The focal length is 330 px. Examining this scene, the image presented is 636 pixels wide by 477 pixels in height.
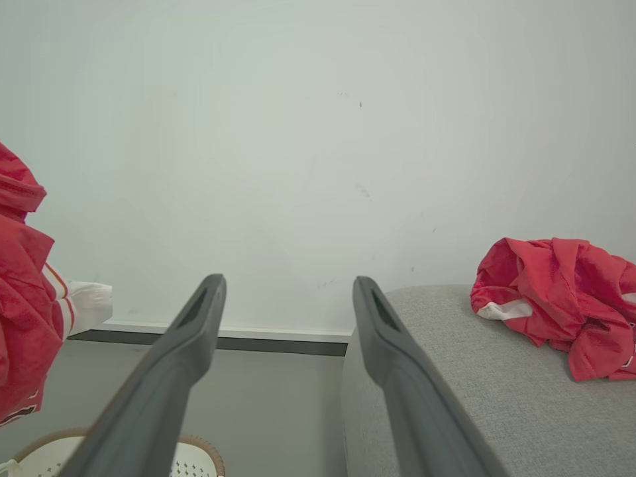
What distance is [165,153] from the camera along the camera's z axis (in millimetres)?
662

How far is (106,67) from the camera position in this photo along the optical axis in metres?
0.606

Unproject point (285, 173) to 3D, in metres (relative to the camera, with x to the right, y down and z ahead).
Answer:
(-0.070, -0.133, 0.679)

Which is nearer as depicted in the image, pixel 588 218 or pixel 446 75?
pixel 446 75

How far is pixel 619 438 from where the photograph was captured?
240mm

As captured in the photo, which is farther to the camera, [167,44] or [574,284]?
[167,44]

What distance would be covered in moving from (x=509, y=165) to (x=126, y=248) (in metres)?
0.851

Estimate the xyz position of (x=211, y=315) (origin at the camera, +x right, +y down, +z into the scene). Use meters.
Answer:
(-0.031, 0.022, 0.090)

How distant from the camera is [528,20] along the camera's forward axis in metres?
0.594

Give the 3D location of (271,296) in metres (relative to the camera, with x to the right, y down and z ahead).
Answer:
(-0.114, 0.141, 0.777)

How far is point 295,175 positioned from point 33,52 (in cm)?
56.2

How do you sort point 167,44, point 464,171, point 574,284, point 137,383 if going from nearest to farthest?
point 137,383, point 574,284, point 167,44, point 464,171

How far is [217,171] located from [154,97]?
18.1 centimetres

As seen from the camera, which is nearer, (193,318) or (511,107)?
(193,318)

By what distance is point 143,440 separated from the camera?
5.5cm

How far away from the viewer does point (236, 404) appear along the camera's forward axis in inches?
26.35

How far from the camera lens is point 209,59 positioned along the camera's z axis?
60.7 centimetres

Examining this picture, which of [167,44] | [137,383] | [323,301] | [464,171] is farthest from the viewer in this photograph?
[323,301]

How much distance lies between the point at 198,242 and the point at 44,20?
507mm

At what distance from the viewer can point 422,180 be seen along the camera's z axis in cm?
68.8

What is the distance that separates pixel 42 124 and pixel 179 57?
13.06 inches

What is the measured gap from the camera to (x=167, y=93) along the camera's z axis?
0.625 meters

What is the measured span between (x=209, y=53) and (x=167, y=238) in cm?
38.8
